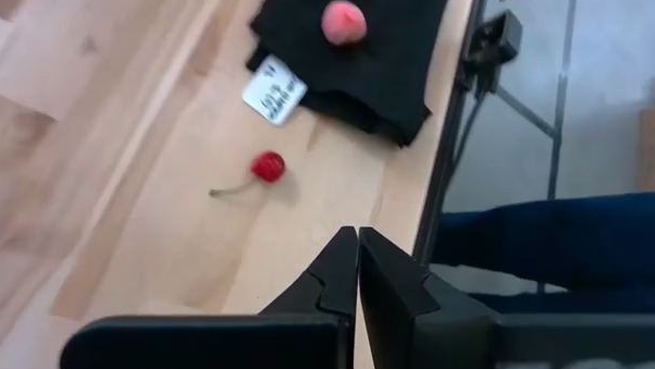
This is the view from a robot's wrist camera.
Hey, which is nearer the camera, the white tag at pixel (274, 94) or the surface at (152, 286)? surface at (152, 286)
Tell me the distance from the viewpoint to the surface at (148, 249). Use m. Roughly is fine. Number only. 0.22
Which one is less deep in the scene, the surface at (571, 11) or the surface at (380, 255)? surface at (380, 255)
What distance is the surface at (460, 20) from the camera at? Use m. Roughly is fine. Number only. 0.39
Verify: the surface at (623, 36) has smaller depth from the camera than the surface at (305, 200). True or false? False
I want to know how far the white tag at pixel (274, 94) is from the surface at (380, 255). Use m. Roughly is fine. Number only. 0.21
